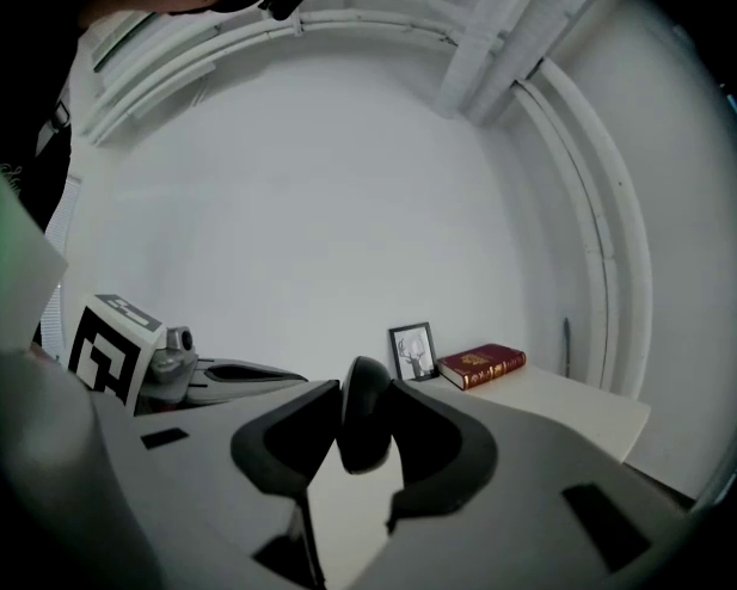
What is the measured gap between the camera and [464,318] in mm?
653

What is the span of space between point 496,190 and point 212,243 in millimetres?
1309

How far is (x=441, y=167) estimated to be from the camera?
67.1 centimetres

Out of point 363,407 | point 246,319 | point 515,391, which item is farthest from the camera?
point 246,319

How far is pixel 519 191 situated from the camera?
69.0cm

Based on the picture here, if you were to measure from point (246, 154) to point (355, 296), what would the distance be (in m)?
0.853

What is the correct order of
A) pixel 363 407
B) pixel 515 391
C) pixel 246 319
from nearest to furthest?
pixel 363 407 < pixel 515 391 < pixel 246 319

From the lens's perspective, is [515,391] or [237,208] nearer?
[515,391]

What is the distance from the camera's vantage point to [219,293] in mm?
602

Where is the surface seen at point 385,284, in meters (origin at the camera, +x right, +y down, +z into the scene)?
(0.060, -0.037, 0.644)

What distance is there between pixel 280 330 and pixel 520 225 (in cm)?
115.3

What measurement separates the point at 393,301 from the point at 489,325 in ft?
1.377

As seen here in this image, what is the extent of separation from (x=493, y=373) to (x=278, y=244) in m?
0.863

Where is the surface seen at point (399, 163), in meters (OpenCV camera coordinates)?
(0.134, -0.564, 0.661)

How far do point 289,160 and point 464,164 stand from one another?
2.602 ft

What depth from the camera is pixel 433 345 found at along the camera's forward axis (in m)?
0.620

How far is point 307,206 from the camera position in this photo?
24.97 inches

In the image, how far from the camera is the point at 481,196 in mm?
677

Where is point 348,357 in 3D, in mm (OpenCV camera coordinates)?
(-73, 226, 624)

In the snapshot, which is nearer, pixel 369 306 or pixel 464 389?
pixel 464 389

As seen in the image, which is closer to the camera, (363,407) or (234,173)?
(363,407)

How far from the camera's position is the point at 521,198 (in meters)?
0.689

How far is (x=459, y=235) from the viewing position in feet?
2.179
